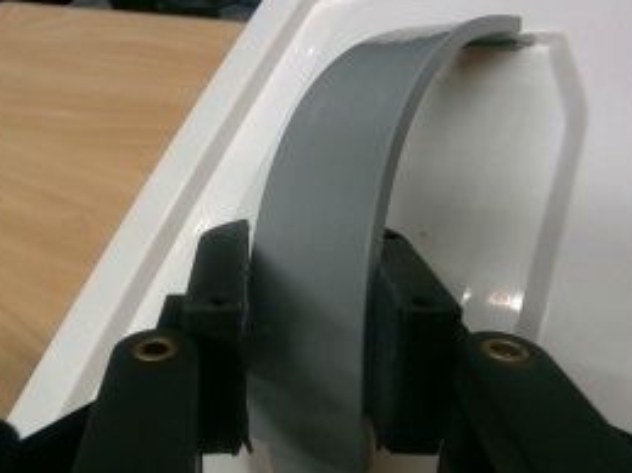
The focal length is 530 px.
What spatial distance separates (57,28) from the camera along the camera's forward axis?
1.436 ft

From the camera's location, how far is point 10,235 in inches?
12.00

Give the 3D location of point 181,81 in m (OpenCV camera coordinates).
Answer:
(-0.093, -0.107, 0.357)

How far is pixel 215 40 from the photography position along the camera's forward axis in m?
0.375

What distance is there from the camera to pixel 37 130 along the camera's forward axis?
0.359m

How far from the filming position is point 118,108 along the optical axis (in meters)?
0.354

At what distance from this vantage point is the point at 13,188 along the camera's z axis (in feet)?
1.079

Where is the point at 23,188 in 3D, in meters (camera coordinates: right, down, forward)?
(-0.193, -0.032, 0.327)

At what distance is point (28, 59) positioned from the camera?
41.9 centimetres

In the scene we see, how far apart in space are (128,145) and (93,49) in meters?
0.129

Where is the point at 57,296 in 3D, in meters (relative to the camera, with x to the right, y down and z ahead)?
(-0.140, 0.032, 0.271)

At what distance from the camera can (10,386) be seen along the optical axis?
0.801ft

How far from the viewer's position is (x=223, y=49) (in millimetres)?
368

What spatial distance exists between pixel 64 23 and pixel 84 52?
0.062m

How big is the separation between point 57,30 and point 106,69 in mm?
99

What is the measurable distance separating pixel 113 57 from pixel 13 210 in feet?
0.487
